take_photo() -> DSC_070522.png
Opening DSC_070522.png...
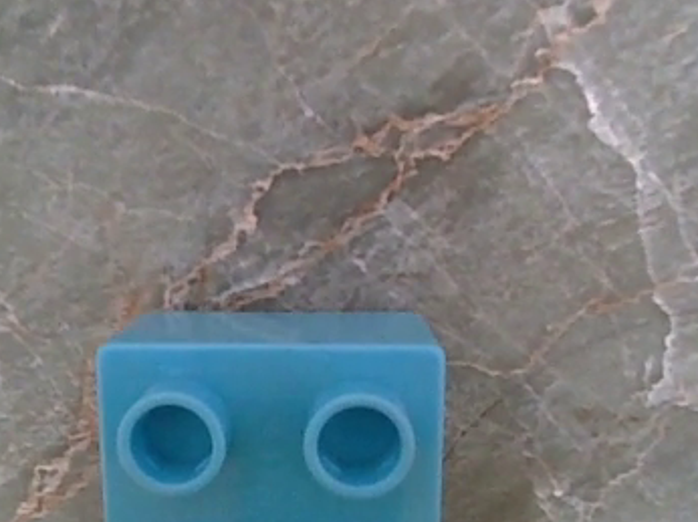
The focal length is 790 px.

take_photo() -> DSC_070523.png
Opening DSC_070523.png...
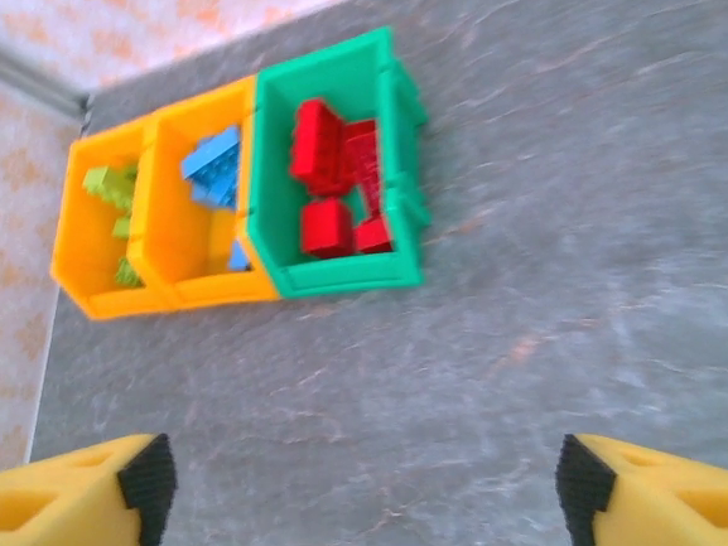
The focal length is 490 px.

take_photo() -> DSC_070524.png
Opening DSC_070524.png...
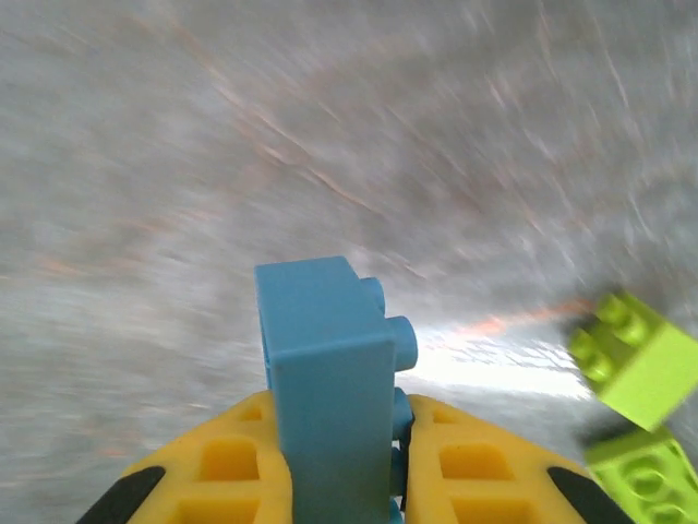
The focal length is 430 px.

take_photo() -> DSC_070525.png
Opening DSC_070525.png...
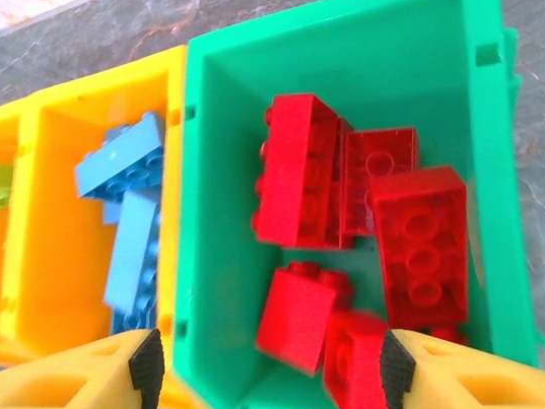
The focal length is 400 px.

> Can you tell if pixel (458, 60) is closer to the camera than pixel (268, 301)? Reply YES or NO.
YES.
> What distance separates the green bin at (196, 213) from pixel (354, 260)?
0.087 m.
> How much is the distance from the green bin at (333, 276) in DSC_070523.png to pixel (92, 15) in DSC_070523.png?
0.451 m.
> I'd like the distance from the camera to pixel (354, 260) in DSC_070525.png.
0.202 m.
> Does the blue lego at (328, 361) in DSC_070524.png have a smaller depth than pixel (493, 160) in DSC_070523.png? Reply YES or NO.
YES.
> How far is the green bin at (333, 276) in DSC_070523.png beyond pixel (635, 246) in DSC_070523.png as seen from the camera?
0.052 m.
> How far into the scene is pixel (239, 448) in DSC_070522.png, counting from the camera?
0.071 m.
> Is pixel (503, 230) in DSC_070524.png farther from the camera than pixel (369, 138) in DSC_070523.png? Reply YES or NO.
NO.
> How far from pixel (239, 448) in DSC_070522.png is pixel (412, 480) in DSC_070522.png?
0.016 m.
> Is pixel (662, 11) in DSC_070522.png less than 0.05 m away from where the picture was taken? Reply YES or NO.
NO.
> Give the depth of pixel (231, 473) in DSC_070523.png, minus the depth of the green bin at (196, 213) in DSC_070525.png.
0.262 m.
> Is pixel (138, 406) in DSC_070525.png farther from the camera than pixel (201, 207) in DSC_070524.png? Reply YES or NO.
NO.
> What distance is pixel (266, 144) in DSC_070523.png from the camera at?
0.388 m.
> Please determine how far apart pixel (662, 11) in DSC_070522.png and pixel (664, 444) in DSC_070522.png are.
0.048 m.
